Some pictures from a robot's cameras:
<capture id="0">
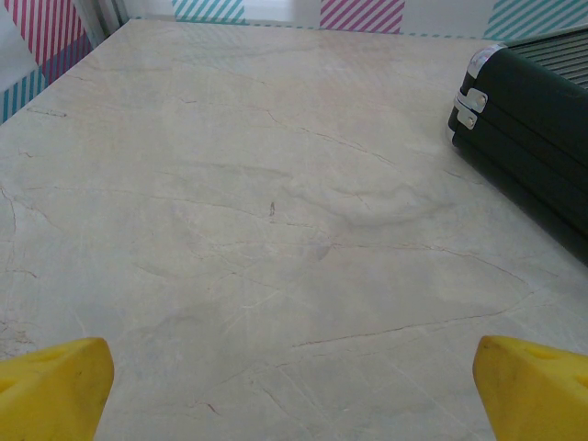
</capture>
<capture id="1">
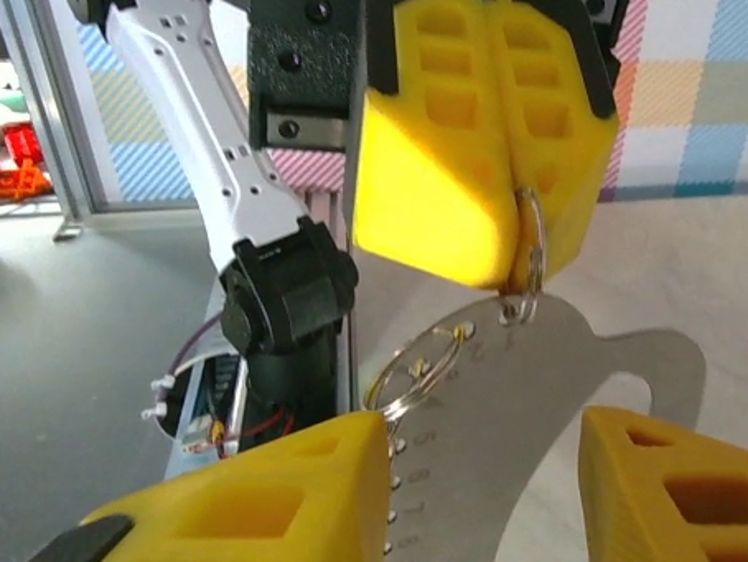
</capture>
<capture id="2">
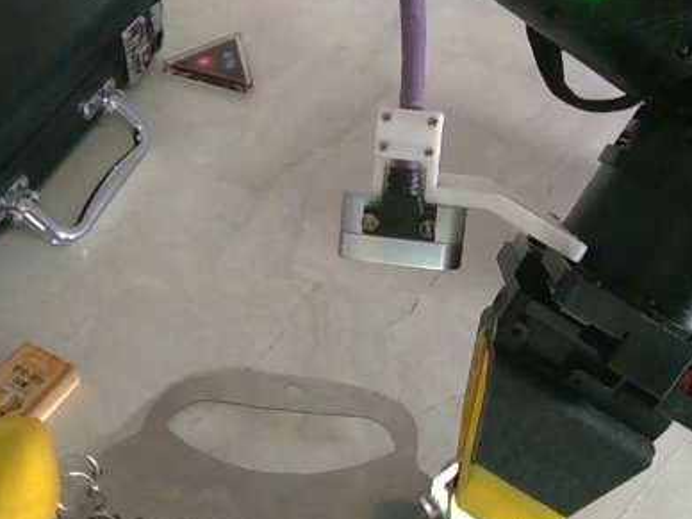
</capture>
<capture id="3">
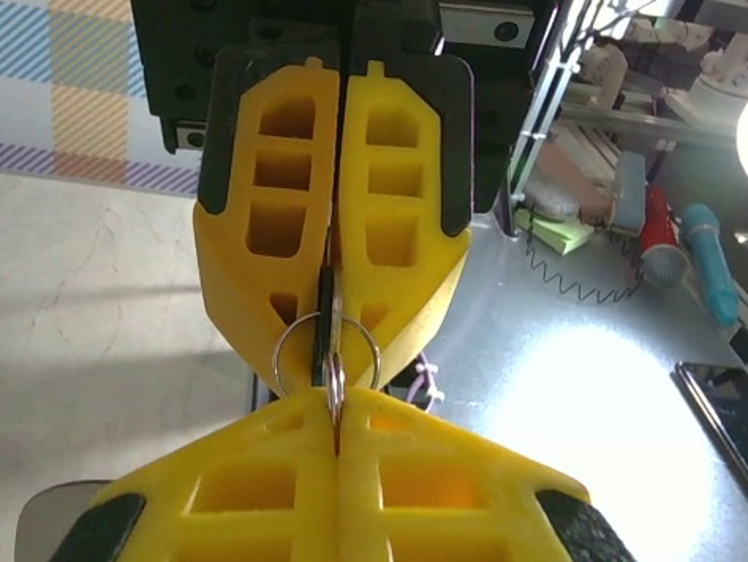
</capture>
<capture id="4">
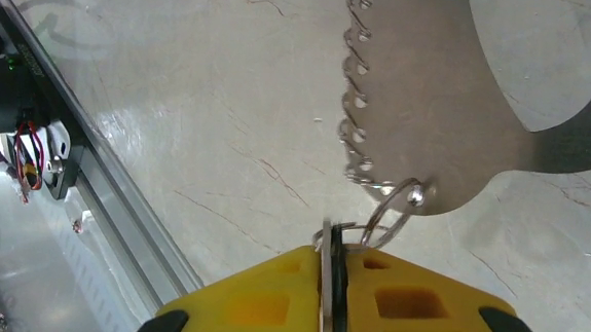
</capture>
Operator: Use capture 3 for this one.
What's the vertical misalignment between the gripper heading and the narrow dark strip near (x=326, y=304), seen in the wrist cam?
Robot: Up 0.3 inches.
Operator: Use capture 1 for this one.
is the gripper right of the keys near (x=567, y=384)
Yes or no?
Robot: No.
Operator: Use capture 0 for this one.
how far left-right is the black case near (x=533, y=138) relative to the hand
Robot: Right 4.8 inches.
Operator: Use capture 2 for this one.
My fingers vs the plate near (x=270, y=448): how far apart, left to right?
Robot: Left 2.4 inches.
